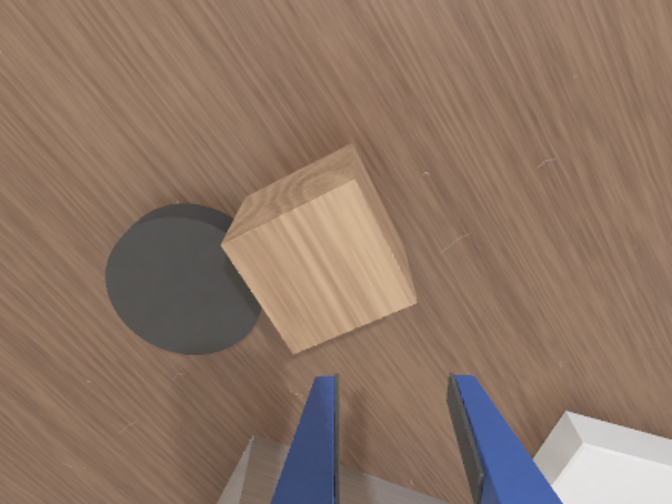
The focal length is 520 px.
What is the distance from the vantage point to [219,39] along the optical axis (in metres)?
0.167

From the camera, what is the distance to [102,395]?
0.230m

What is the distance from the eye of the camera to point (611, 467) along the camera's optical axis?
215 mm

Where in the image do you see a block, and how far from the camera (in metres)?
(320, 251), 0.150 metres

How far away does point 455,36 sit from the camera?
16.6cm

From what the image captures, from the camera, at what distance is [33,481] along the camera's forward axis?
25.4 cm

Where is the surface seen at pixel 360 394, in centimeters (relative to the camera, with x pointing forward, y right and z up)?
(22.7, 1.1, -6.3)

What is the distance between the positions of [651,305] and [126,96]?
210 millimetres

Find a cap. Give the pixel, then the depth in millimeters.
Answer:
(180,281), 188 millimeters

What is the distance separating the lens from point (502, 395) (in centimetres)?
22.6

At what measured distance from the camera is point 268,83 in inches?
6.80

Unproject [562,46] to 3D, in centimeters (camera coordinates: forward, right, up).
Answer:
(16.7, 7.1, 6.5)

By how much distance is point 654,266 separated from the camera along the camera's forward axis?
0.199m
